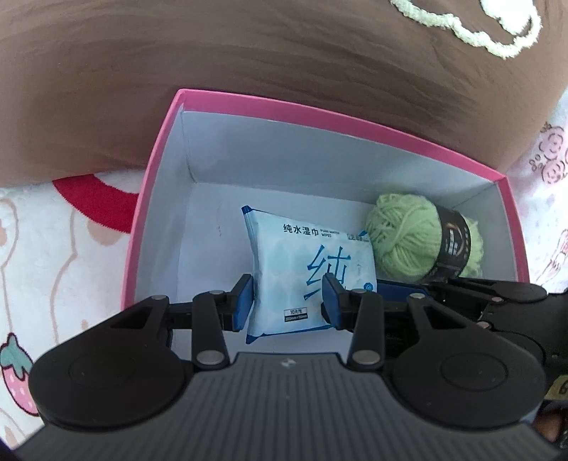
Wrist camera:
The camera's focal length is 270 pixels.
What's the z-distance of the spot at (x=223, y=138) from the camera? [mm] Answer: 165 millimeters
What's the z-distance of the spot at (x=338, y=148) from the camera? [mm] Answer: 174 millimeters
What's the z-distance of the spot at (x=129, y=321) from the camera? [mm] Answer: 75 millimeters
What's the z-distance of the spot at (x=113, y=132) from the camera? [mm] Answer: 154 millimeters
